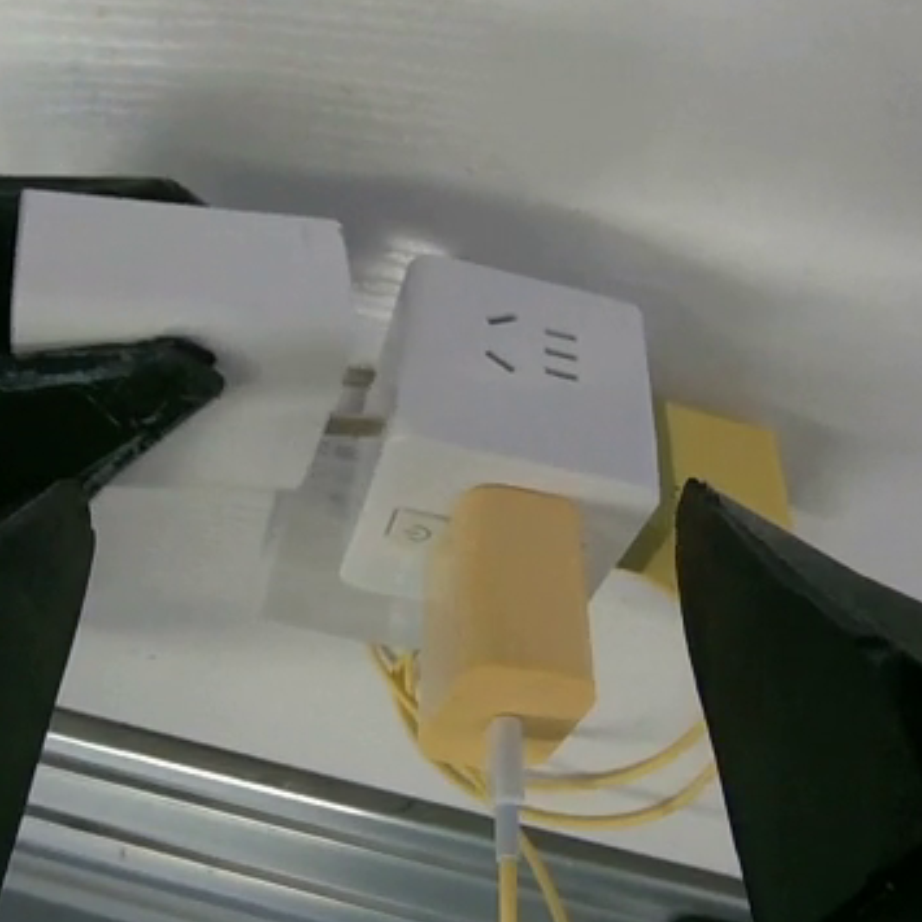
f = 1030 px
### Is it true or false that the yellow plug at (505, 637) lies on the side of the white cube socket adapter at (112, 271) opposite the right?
false

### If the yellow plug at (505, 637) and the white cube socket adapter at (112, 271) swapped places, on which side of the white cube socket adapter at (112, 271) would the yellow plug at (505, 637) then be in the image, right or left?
left

